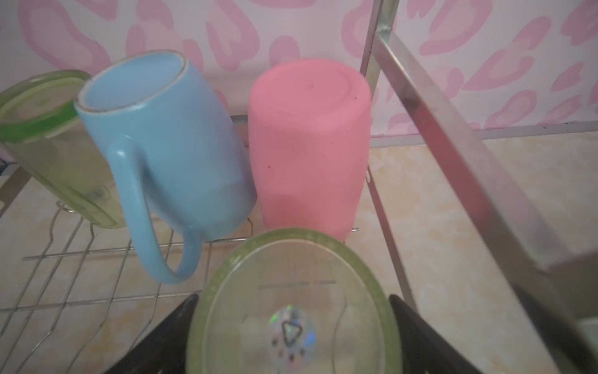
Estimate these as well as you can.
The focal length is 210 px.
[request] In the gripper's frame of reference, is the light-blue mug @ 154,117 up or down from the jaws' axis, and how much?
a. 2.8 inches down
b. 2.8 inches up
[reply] b
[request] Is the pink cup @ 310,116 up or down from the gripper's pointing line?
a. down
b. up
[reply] b
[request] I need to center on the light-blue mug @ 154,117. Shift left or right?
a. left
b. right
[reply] a
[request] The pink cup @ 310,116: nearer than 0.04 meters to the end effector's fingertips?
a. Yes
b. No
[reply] b
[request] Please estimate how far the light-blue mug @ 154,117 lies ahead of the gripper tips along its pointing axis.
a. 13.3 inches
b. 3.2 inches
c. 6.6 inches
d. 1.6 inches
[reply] d
